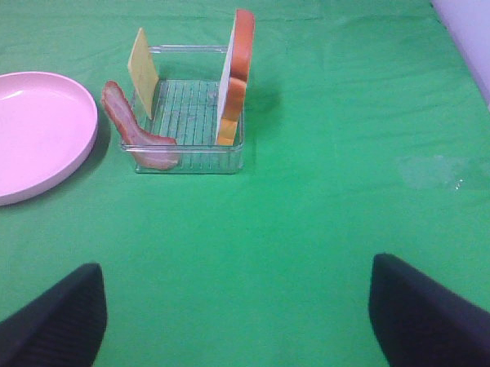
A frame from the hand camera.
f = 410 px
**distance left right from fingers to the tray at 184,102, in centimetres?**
Left 5 cm.

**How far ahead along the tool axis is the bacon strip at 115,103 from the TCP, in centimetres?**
33 cm.

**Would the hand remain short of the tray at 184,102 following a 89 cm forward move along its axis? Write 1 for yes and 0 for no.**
0

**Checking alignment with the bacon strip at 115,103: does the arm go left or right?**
Left.

